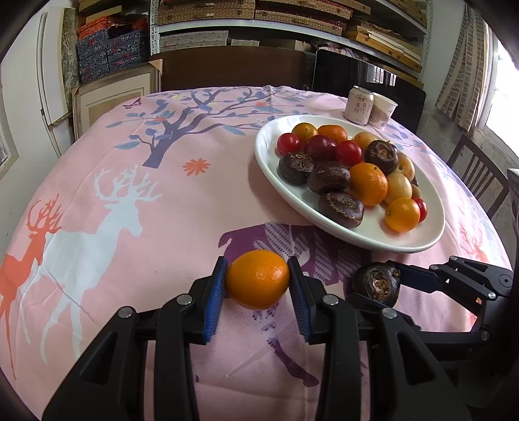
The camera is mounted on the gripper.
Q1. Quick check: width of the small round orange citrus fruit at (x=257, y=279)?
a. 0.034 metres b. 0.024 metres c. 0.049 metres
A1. a.

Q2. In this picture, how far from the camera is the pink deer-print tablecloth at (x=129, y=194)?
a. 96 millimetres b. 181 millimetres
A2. b.

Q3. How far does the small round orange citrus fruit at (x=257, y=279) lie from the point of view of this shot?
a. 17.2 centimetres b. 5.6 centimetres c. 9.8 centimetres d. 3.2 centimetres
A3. c.

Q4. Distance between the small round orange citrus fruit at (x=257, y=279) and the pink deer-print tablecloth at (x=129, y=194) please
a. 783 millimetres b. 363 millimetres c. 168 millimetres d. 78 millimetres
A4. c.

